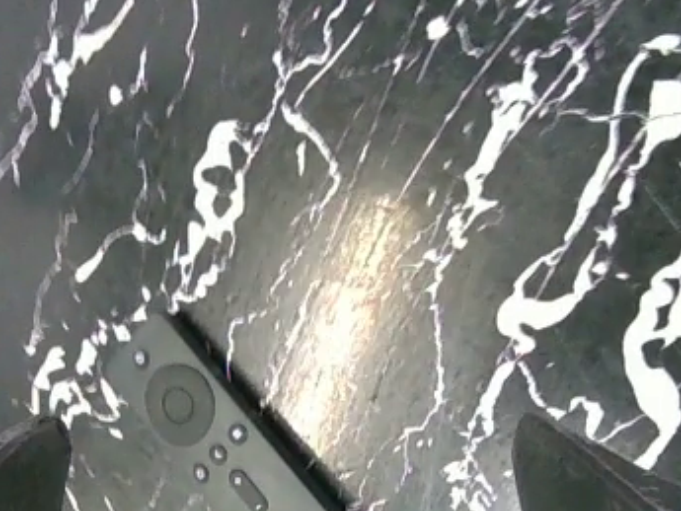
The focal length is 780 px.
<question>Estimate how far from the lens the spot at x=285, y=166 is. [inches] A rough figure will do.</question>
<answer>Its depth is about 12 in.</answer>
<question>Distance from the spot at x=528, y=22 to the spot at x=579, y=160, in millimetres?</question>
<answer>I'd say 48 mm.</answer>
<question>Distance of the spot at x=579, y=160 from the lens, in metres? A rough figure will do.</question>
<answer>I'd say 0.25 m.</answer>
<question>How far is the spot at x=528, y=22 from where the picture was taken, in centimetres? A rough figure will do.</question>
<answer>Close to 26 cm.</answer>
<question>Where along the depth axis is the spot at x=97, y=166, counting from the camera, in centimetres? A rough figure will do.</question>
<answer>33 cm or so.</answer>
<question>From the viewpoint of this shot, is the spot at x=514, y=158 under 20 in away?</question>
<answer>yes</answer>
